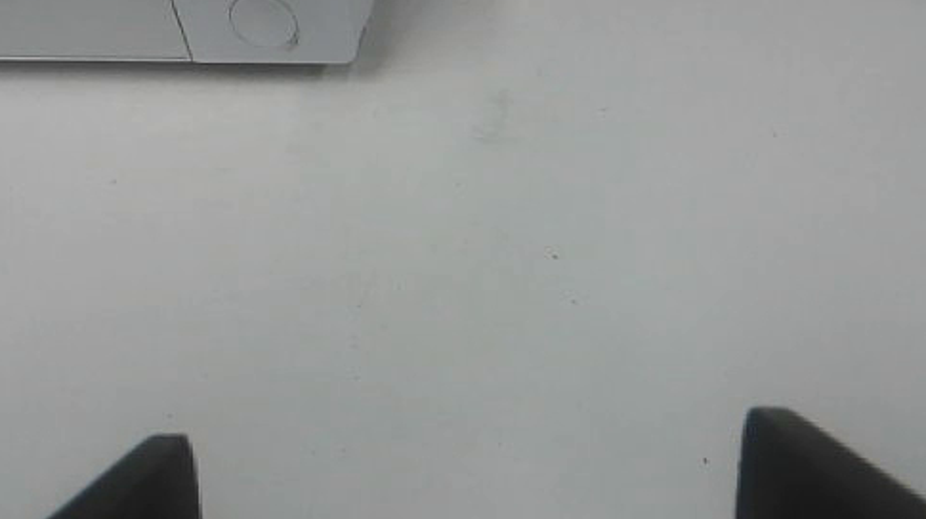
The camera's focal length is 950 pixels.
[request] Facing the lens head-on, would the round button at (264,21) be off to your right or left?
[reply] right
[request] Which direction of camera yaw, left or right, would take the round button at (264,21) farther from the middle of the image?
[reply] right
